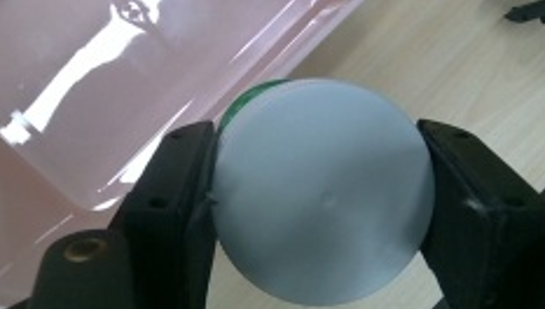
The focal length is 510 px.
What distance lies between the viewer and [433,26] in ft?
1.034

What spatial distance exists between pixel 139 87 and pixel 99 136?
0.037 metres

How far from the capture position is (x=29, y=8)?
0.277 m

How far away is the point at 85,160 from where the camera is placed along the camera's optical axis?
0.293 metres

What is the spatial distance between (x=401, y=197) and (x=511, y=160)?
0.920ft

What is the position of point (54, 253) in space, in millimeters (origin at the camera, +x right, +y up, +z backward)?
(-29, -13, -67)

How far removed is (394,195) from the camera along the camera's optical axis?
0.090m

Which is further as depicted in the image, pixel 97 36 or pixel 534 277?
pixel 97 36

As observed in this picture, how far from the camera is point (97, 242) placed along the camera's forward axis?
0.070m

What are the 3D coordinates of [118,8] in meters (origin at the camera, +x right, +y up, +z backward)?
(-0.088, 0.084, -0.284)

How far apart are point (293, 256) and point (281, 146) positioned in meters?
0.019

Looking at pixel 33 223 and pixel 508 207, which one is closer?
pixel 508 207

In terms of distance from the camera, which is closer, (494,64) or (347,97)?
(347,97)

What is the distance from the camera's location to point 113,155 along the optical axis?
295mm

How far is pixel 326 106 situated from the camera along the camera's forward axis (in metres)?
0.089

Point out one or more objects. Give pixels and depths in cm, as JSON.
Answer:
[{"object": "round container", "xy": [321, 165], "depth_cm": 8.9}]

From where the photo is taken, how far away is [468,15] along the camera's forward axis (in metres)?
0.318

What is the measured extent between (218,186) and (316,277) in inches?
0.93
